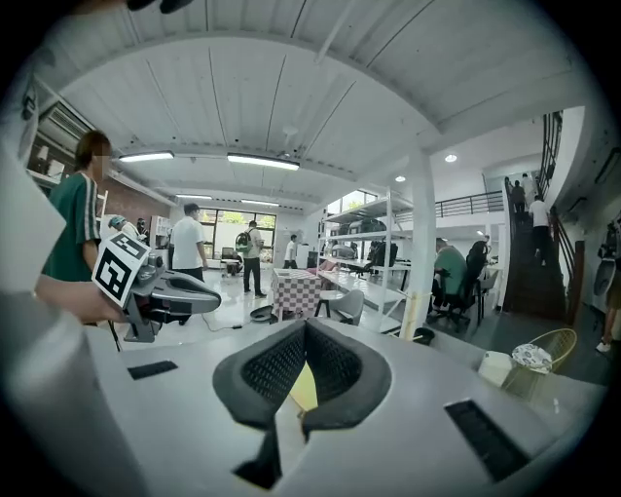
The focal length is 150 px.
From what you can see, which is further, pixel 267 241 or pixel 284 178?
pixel 267 241

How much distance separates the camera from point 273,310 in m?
1.80

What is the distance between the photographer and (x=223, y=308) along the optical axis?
7.421ft

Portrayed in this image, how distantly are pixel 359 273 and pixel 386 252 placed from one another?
2.52 metres

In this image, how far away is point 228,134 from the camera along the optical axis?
1785 mm

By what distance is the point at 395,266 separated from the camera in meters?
1.72

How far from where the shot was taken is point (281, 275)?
2.08m

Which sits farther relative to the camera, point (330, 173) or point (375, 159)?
point (330, 173)

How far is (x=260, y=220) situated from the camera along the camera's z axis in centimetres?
558.8

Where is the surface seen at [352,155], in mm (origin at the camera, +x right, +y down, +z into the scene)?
(760, -1657, 2316)

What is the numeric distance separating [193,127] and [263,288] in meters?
3.62

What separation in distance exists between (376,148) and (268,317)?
126.06 inches

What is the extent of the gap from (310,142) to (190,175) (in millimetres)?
3308

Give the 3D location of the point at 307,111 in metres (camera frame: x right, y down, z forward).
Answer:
(-0.038, -1.696, 1.428)

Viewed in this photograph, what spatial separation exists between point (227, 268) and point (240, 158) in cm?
366.8

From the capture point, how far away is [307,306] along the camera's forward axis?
2.04 metres

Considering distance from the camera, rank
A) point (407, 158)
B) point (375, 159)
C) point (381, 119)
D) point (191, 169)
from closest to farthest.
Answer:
point (381, 119) → point (407, 158) → point (375, 159) → point (191, 169)

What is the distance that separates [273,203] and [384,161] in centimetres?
356.2

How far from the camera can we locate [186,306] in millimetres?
170

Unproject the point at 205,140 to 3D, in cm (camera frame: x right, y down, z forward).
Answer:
(-176.8, -181.6, 182.8)

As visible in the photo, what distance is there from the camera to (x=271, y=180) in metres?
3.57

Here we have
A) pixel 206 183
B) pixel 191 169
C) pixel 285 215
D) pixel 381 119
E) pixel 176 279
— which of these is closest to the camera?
pixel 176 279

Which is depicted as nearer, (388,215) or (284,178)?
(388,215)
